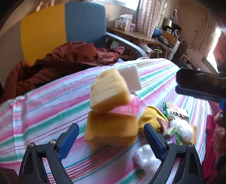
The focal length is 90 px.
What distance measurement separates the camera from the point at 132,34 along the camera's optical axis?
0.749 m

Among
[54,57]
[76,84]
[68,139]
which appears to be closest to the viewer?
[68,139]

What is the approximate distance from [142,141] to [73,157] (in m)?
0.141

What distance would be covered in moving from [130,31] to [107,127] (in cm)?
124.6

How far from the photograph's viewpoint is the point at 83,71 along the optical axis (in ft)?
0.851

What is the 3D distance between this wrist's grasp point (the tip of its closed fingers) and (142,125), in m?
0.072

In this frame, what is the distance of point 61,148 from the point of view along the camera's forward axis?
6.1 cm

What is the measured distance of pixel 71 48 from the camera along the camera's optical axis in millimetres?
293

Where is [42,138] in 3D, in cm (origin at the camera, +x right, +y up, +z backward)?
(-14.2, -8.1, -12.2)

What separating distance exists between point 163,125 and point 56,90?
0.261 m

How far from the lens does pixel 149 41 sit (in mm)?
718

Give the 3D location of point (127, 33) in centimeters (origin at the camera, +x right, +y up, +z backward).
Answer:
(16.8, 66.2, -69.7)

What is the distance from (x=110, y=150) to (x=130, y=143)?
0.047 meters

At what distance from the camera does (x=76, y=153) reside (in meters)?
0.125

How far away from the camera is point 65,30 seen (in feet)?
1.448

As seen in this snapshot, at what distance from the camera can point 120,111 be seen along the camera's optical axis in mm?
134

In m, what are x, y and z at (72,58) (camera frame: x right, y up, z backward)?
(-0.151, 0.158, -0.294)

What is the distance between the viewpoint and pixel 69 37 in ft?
1.628

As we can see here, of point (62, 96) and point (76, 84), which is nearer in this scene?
point (62, 96)

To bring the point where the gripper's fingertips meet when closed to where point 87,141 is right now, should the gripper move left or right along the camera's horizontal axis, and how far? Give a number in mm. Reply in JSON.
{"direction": "left", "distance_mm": 31}

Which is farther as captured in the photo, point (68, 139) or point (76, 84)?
point (76, 84)

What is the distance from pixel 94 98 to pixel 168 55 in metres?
2.130

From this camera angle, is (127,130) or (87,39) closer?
(127,130)

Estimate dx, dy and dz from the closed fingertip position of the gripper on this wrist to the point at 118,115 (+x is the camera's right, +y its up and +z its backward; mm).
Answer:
(12, 9, -2)

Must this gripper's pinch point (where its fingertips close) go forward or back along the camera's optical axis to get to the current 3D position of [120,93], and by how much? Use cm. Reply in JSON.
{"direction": "back", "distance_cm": 2.5}

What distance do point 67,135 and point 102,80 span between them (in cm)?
9.3

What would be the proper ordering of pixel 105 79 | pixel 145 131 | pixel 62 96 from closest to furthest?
1. pixel 145 131
2. pixel 105 79
3. pixel 62 96
